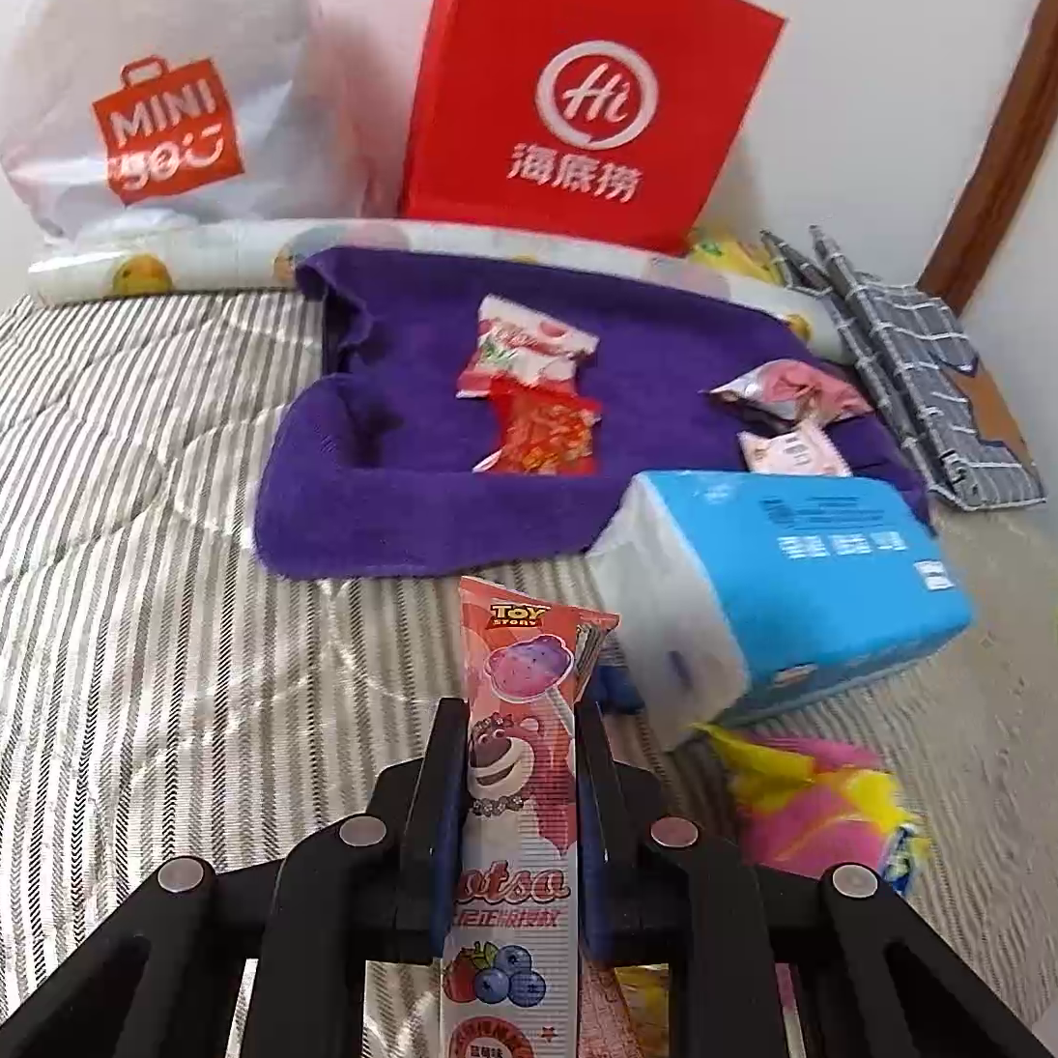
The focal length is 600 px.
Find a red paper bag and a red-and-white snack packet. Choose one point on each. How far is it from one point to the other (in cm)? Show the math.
Red paper bag: at (584, 90), depth ≈ 30.9 cm
Red-and-white snack packet: at (525, 347), depth ≈ 29.5 cm
Gap across the image ≈ 21.5 cm
Depth gap = 30.9 - 29.5 = 1.4 cm
Straight-line distance = √(gap across the image² + depth gap²) = √(21.5² + 1.4²) = 21.5 cm
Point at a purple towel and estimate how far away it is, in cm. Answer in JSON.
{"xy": [369, 487], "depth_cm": 19.6}
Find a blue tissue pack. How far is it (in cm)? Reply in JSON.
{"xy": [760, 595], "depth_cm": 17.6}
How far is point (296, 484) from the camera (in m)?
0.195
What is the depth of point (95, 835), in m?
0.132
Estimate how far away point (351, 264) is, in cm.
30.9
